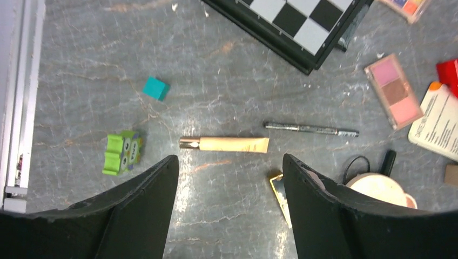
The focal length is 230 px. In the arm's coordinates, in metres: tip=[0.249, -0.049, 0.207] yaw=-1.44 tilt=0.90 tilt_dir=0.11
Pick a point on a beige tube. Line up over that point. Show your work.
Beige tube: pixel (232, 144)
Spot straight below the gripper: (227, 145)
Offset right in the picture ≈ 0.007 m
Offset up in the picture ≈ 0.001 m
Picture right, in the arm's axes = (cos(yaw), sin(yaw)) = (cos(-1.44), sin(-1.44)) = (0.130, -0.991)
Picture up, in the arm's axes = (-sin(yaw), cos(yaw)) = (0.991, 0.130)
Move = offset right · picture right + offset up · picture up = 0.007 · (0.130, -0.991) + 0.001 · (0.991, 0.130) = (0.002, -0.007) m
Goal = tip + move = (0.249, -0.049) + (0.002, -0.007) = (0.251, -0.056) m
Distance to move = √(0.002² + (-0.007)²) = 0.007 m
Lined up already (within 0.02 m)? 0.007 < 0.02, so yes
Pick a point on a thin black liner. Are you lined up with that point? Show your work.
Thin black liner: pixel (310, 129)
Spot straight below the gripper: (227, 145)
Offset right in the picture ≈ 0.122 m
Offset up in the picture ≈ 0.022 m
Picture right, in the arm's axes = (cos(yaw), sin(yaw)) = (cos(-1.44), sin(-1.44)) = (0.130, -0.991)
Picture up, in the arm's axes = (-sin(yaw), cos(yaw)) = (0.991, 0.130)
Move = offset right · picture right + offset up · picture up = 0.122 · (0.130, -0.991) + 0.022 · (0.991, 0.130) = (0.038, -0.118) m
Goal = tip + move = (0.249, -0.049) + (0.038, -0.118) = (0.287, -0.167) m
Distance to move = √(0.038² + (-0.118)²) = 0.124 m
Lined up (within 0.02 m)? 0.124 ≥ 0.02, so no
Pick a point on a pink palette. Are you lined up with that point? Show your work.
Pink palette: pixel (393, 90)
Spot straight below the gripper: (227, 145)
Offset right in the picture ≈ 0.247 m
Offset up in the picture ≈ 0.078 m
Picture right, in the arm's axes = (cos(yaw), sin(yaw)) = (cos(-1.44), sin(-1.44)) = (0.130, -0.991)
Picture up, in the arm's axes = (-sin(yaw), cos(yaw)) = (0.991, 0.130)
Move = offset right · picture right + offset up · picture up = 0.247 · (0.130, -0.991) + 0.078 · (0.991, 0.130) = (0.109, -0.235) m
Goal = tip + move = (0.249, -0.049) + (0.109, -0.235) = (0.358, -0.284) m
Distance to move = √(0.109² + (-0.235)²) = 0.259 m
Lined up (within 0.02 m)? 0.259 ≥ 0.02, so no
